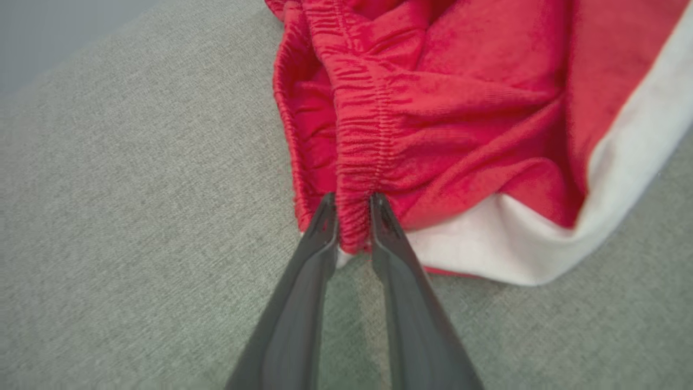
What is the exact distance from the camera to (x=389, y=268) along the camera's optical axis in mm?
71

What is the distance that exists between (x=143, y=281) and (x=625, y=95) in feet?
0.625

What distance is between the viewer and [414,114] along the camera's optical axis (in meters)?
0.096

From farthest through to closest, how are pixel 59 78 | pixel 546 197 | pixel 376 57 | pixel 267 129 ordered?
pixel 59 78
pixel 267 129
pixel 376 57
pixel 546 197

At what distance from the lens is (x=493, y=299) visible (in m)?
0.096

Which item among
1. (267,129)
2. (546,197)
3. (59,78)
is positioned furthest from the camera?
(59,78)

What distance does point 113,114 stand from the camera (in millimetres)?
155

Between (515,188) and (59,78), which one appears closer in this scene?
(515,188)

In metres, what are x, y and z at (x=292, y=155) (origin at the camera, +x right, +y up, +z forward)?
(-0.023, 0.013, 0.113)

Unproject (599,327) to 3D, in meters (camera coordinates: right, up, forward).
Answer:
(0.090, -0.051, 0.090)

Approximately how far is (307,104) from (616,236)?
0.141m

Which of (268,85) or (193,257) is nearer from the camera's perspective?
(193,257)

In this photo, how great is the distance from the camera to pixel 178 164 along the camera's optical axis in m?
0.132

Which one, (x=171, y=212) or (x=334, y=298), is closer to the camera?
(x=334, y=298)

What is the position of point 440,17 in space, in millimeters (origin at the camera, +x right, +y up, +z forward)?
(43, 78, 119)

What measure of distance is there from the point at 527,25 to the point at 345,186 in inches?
3.80

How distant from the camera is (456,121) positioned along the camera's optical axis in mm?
99

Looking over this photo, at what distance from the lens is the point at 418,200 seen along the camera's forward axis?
10.1 centimetres

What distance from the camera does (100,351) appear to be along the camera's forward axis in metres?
0.100

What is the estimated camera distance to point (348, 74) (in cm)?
10.1

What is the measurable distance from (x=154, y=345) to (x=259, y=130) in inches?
3.98

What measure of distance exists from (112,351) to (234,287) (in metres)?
0.054

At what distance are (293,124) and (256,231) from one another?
50mm
